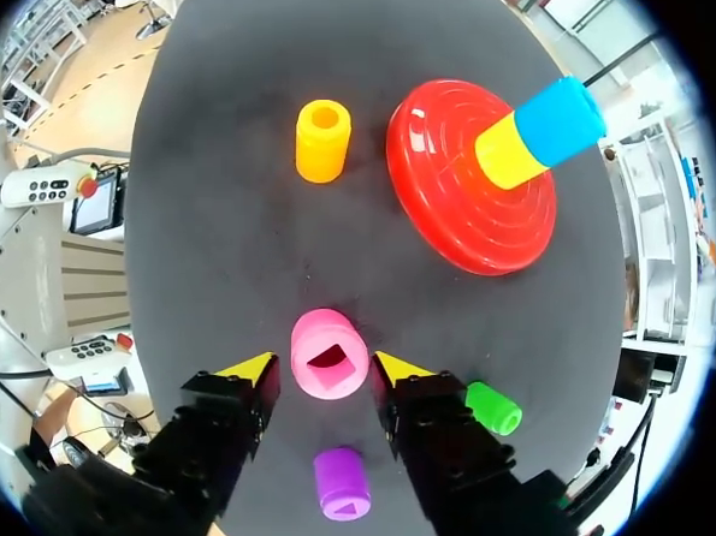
further back: the pink cylinder seen at (327, 353) or point (450, 298)	point (450, 298)
farther from lens, the green cylinder seen at (492, 408) or point (306, 388)	the green cylinder seen at (492, 408)
est. distance the pink cylinder seen at (327, 353) to point (190, 142)	17.9 cm
point (445, 121) depth from viewpoint	15.8 cm
viewer distance to point (475, 143)	16.0 cm
distance from point (306, 388) to the green cylinder seen at (492, 408)	13.5 cm
